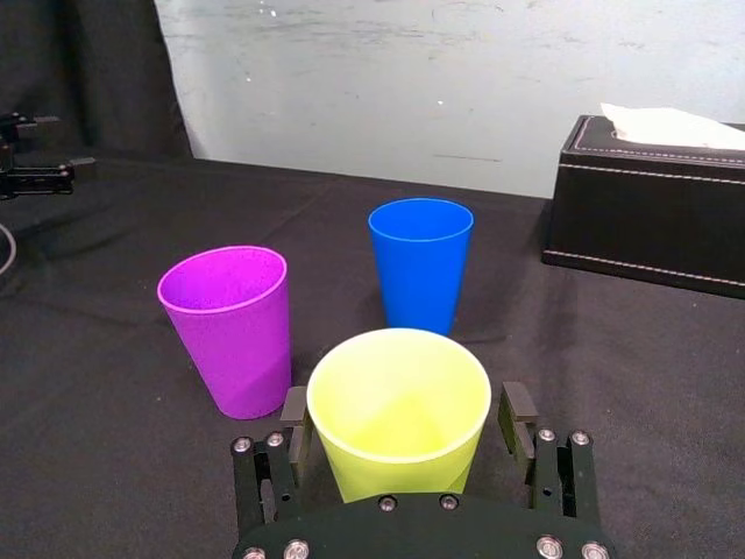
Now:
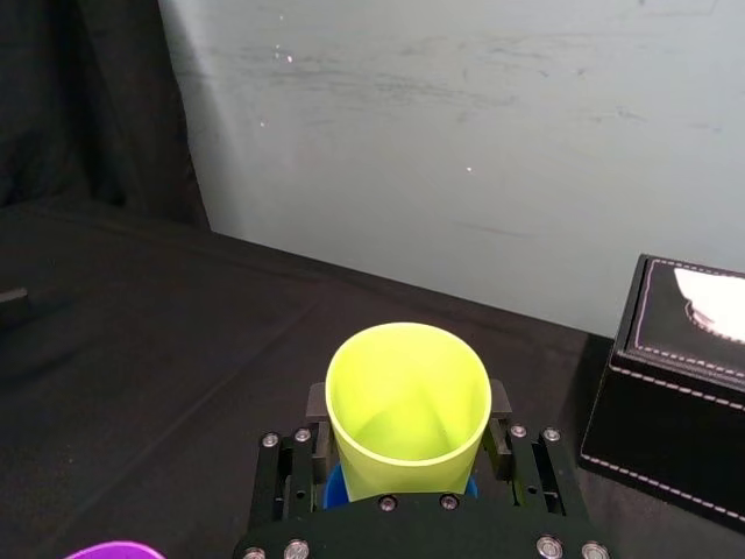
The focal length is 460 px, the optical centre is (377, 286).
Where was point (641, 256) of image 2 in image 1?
[580, 116]
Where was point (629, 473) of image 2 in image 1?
[583, 257]
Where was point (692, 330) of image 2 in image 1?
[616, 141]
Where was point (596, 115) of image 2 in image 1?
[545, 43]
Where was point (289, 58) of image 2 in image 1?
[272, 13]
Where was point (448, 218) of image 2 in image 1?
[424, 150]
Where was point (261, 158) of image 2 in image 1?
[247, 112]
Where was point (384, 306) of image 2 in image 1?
[380, 194]
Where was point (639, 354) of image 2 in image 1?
[580, 151]
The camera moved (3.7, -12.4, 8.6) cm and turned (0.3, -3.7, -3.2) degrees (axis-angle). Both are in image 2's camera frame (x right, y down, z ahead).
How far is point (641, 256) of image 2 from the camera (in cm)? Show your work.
Same point in image 1: (580, 116)
Lens distortion: small
Without the rotation = (580, 116) rotated by (-0.3, 3.7, 3.2) degrees = (626, 126)
Parallax in y = 126 - 256 = -130 px
Pixels from centre = 126 - 286 = -160 px
Depth = (focal length * move down - pixels from centre * move ahead) / parallax = (460 * (-12.4) - (-160) * 8.6) / (-130) = (-5704 - (-1376)) / (-130) = -4328 / (-130) = 33.3 cm
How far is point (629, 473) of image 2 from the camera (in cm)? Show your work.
Same point in image 1: (583, 257)
Lens distortion: small
Without the rotation = (583, 257) rotated by (-0.3, 3.7, 3.2) degrees = (621, 271)
Parallax in y = 271 - 473 = -202 px
Pixels from centre = 271 - 286 = -15 px
Depth = (focal length * move down - pixels from centre * move ahead) / parallax = (460 * (-12.4) - (-15) * 8.6) / (-202) = (-5704 - (-129)) / (-202) = -5575 / (-202) = 27.6 cm
